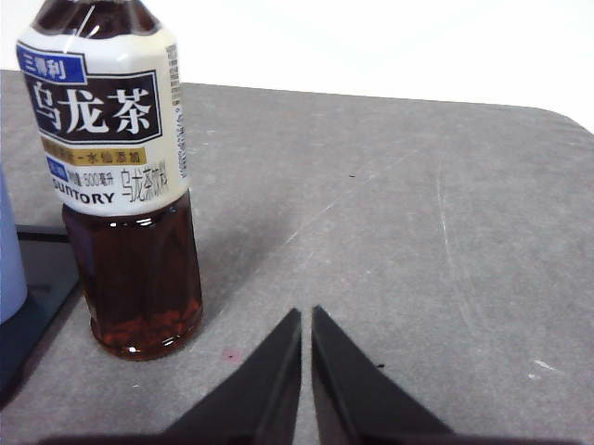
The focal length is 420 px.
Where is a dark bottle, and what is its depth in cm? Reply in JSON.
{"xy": [97, 59], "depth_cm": 15.2}
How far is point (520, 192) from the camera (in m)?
0.460
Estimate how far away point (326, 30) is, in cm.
63.4
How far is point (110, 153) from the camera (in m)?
0.171
